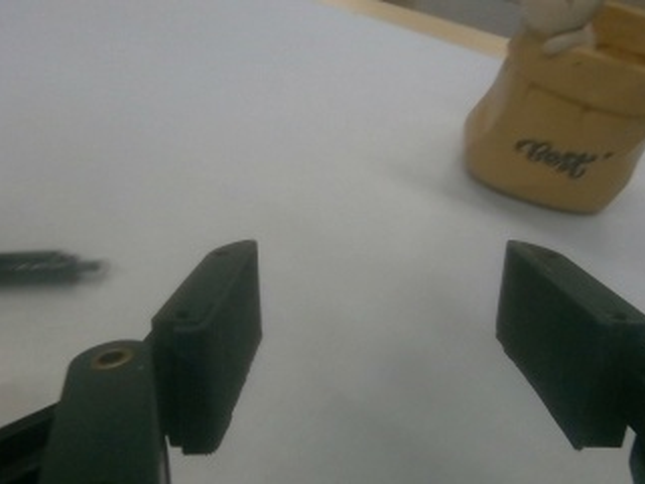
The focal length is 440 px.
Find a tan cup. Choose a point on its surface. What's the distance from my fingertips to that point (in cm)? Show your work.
Where the fingertips would meet: at (376, 267), depth: about 11.2 cm
Tan cup: at (569, 113), depth: about 18.3 cm
Ahead = object depth - fingertip depth = 18.3 - 11.2 = 7.1 cm
Right of the fingertips: about 8.6 cm
Down from the fingertips: about -6.0 cm
Straight-line distance = sqrt(ahead^2 + right^2 + down^2) = sqrt(7.1^2 + 8.6^2 + (-6.0)^2) = 12.7 cm
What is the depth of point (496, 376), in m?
0.160
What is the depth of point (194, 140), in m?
0.241
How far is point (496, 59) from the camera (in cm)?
33.4
